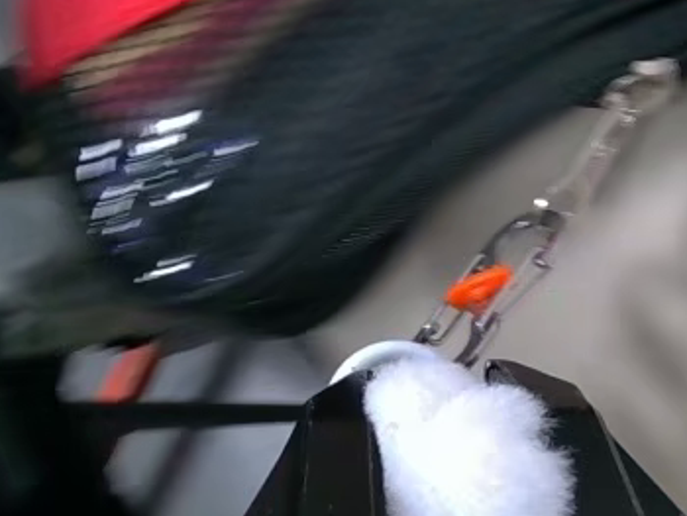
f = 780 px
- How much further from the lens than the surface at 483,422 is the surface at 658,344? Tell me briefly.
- Roughly 2.6 inches farther from the camera.
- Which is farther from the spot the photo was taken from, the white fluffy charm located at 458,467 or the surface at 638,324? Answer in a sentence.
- It would be the surface at 638,324.
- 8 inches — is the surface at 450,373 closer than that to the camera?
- Yes.
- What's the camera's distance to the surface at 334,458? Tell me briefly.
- About 2.9 inches.
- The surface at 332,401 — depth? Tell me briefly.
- About 3.3 inches from the camera.
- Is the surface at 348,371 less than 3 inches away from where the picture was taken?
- No.
